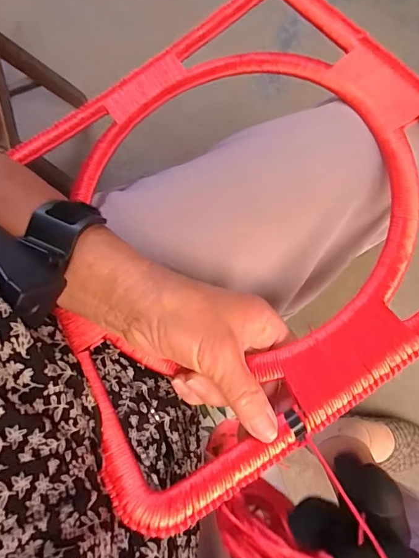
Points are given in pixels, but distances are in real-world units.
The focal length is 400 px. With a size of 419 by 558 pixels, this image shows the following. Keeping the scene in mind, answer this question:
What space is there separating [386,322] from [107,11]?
1.589 metres

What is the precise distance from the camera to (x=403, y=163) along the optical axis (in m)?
0.266

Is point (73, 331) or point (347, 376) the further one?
point (73, 331)

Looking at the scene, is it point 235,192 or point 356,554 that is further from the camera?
point 235,192

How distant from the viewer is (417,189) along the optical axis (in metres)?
0.261

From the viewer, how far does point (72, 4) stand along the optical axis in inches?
53.79

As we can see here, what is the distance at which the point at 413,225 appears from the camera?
25.9 centimetres

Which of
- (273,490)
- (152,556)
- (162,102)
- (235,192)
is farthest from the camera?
(162,102)

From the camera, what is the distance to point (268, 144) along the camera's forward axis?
1.008ft

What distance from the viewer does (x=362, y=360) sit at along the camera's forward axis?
249 mm

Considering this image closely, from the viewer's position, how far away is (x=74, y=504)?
0.705ft

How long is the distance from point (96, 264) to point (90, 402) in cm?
8.3

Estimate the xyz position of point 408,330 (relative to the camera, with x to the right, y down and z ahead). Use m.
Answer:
(0.127, 0.032, 0.245)

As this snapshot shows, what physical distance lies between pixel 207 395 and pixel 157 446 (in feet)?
0.152

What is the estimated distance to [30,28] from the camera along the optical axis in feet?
4.524

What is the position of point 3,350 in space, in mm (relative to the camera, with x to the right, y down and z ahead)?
(-95, 33, 200)

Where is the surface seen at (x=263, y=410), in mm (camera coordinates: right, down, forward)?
(33, 77, 240)

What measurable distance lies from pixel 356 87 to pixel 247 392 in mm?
237

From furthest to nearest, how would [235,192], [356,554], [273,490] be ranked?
[235,192] > [273,490] > [356,554]

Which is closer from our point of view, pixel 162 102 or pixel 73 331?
pixel 73 331

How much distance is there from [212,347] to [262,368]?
2.04 inches

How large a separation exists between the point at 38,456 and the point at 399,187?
0.883 feet

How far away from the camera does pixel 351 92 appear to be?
0.292 m
